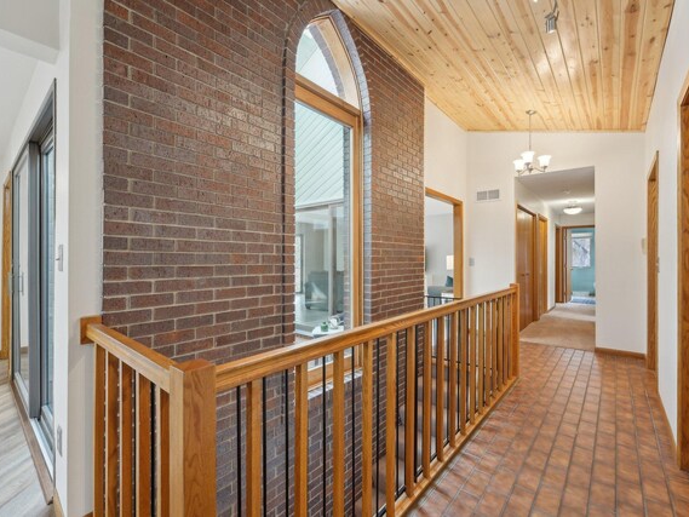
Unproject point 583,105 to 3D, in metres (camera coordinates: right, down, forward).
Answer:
(2.58, -1.65, 3.83)

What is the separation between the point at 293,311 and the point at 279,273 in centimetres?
29

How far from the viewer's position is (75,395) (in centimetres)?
154

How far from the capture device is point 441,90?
13.0 feet

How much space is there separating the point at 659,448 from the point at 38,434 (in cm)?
395

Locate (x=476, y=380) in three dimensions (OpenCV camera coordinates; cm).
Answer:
(100, 93, 272)

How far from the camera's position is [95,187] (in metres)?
1.60

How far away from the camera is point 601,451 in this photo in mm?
2207

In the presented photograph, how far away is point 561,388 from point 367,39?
356 cm

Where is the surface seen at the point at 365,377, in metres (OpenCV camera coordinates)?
(0.09, 0.52, 1.60)

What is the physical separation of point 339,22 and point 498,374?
3.20 m

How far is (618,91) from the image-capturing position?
340 centimetres

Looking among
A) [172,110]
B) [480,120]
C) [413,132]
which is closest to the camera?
[172,110]

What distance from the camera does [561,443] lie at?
7.53 feet

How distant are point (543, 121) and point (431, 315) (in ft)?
12.4

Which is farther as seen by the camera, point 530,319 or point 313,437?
point 530,319

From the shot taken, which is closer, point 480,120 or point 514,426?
point 514,426

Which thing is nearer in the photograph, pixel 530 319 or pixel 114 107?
pixel 114 107

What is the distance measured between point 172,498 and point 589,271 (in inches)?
542

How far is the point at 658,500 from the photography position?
176 centimetres

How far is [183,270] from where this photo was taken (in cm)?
187

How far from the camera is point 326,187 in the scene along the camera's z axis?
3107 millimetres

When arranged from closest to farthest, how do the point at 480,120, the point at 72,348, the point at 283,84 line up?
the point at 72,348 → the point at 283,84 → the point at 480,120
